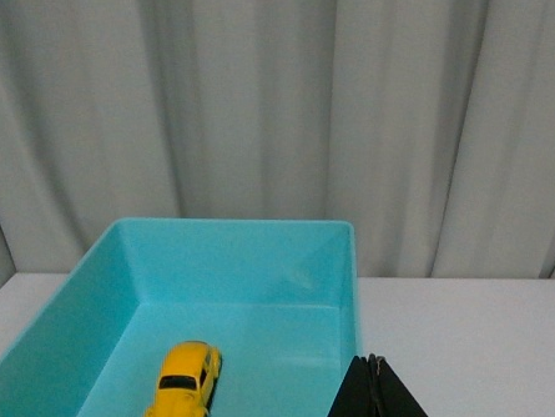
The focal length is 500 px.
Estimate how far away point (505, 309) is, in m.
0.552
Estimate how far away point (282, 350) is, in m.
0.482
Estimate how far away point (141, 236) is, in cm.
50.4
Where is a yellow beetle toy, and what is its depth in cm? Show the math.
Pixel: (182, 391)
Endpoints: (156, 386), (209, 400)
Span in pixels = sqrt((209 - 156)**2 + (400 - 386)**2) = 55 px
Physical span ~ 4.3 cm
Distance = focal length * physical span / span in pixels = 500 * 4.3 / 55 = 39.1 cm
